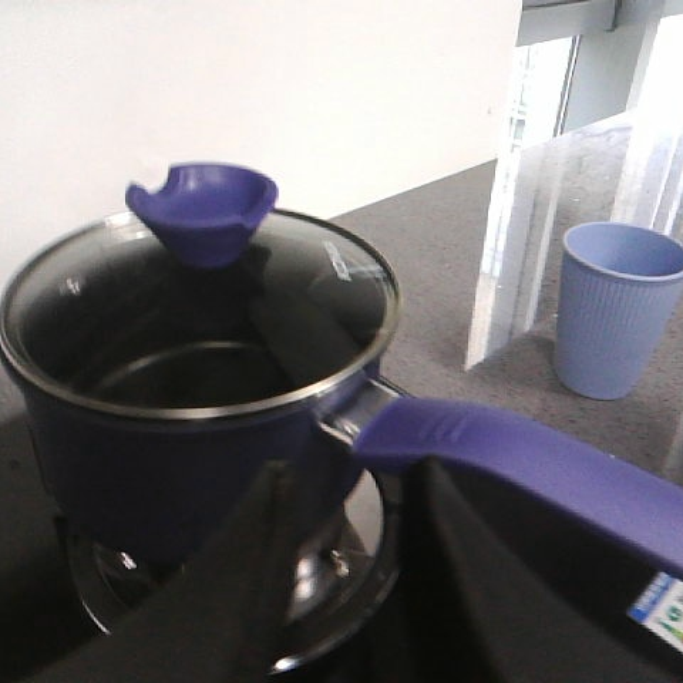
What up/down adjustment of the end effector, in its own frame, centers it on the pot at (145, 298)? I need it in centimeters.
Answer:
2.5 centimeters down.
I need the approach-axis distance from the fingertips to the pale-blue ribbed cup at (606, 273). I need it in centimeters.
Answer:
About 31.9 centimeters.
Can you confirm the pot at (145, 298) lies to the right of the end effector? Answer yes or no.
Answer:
No.
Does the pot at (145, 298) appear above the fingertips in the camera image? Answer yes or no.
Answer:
Yes.
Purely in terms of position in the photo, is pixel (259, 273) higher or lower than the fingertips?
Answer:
Higher.
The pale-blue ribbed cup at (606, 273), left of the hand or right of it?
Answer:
Right.
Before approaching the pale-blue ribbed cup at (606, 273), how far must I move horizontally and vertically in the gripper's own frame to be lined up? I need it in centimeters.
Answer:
16.2 centimeters right / 5.9 centimeters down.
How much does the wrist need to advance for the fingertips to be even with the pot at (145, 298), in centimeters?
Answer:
About 18.0 centimeters.
